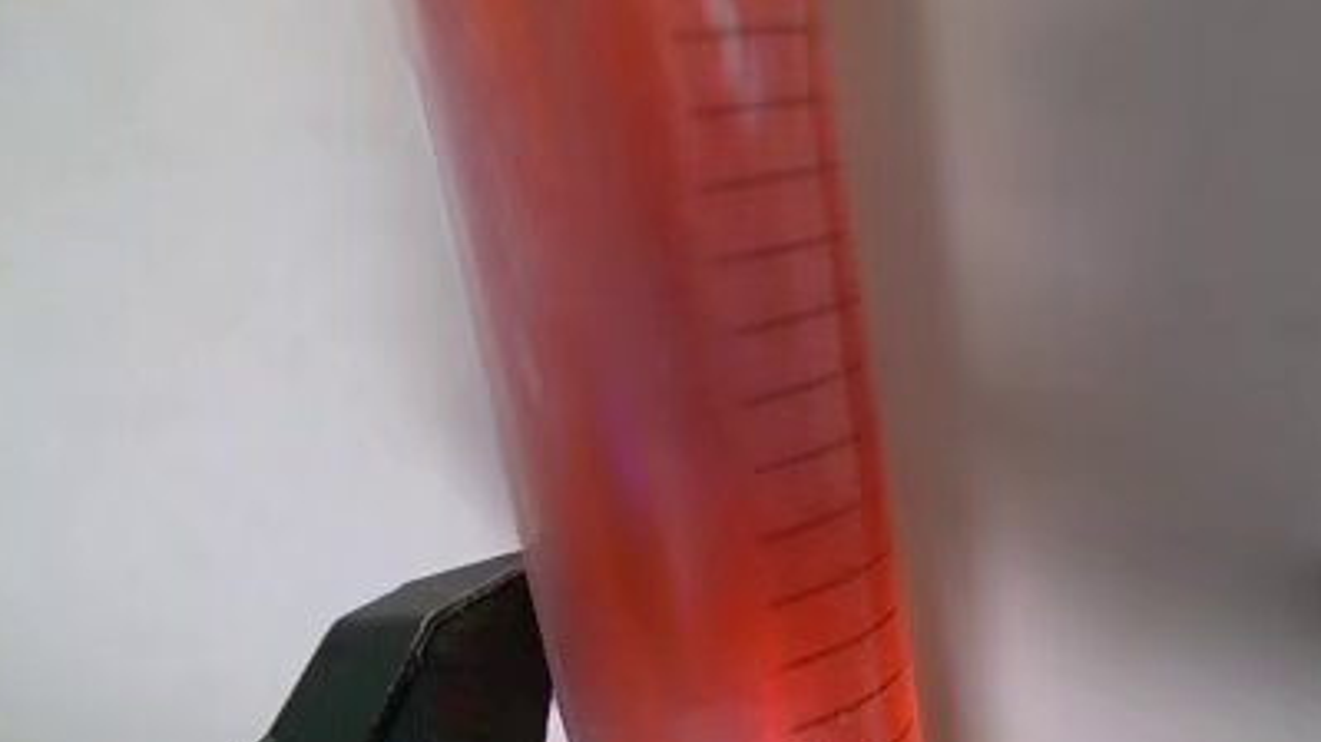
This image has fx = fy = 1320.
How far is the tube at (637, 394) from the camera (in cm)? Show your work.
True size ≈ 2.5 cm
Edge pixels: (501, 431), (869, 333)
Apparent size = √((869 - 501)² + (431 - 333)²) = 381 px
Distance = focal length × true size / apparent size = 1320 × 2.5 / 381 = 8.7 cm
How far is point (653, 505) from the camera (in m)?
0.082
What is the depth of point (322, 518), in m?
0.112
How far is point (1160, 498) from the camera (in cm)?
10.4
